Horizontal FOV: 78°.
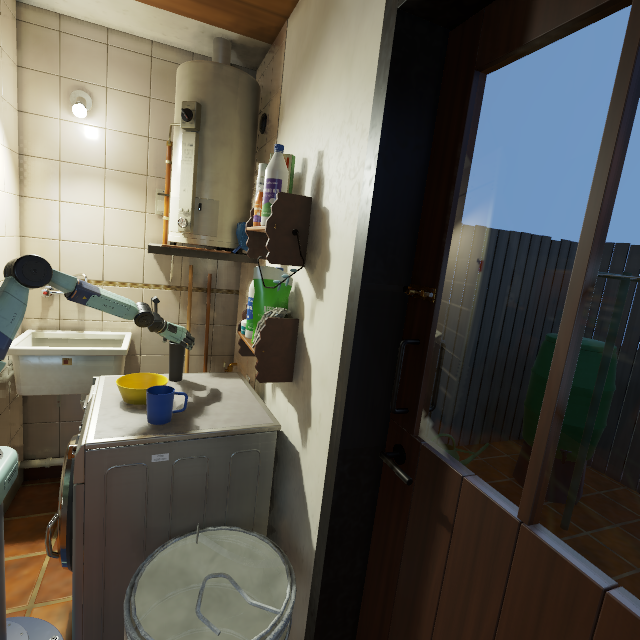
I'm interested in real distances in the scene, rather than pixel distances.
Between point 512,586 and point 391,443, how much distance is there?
41.5 centimetres

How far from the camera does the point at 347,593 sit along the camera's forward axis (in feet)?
3.745

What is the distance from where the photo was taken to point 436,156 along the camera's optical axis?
925 millimetres

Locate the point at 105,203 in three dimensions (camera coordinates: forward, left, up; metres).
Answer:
(2.106, 1.157, 0.628)

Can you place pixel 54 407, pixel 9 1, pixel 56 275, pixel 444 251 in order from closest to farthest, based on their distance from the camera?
pixel 444 251
pixel 56 275
pixel 9 1
pixel 54 407

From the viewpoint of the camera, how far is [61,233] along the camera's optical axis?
206.0 centimetres

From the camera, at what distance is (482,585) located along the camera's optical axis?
29.42 inches

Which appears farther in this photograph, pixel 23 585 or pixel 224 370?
pixel 224 370

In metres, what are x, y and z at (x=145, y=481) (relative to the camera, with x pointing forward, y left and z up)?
(1.225, 0.547, -0.506)

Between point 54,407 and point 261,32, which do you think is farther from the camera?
point 54,407

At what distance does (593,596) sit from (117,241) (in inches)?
92.77

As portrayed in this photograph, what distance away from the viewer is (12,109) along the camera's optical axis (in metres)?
1.828

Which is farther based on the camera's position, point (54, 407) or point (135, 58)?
point (54, 407)

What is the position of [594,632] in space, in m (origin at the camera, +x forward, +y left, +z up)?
(0.563, -0.396, -0.451)

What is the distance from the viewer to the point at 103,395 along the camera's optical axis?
1461 millimetres

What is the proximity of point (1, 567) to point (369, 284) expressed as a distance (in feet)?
4.399

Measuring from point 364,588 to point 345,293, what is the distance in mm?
868

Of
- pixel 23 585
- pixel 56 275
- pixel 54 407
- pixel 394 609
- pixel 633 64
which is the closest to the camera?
pixel 633 64

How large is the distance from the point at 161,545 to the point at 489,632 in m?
0.967

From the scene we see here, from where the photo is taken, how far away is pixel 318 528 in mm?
1128

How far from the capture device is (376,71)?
96.7 cm

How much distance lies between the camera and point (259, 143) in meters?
2.107

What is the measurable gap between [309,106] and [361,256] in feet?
2.550
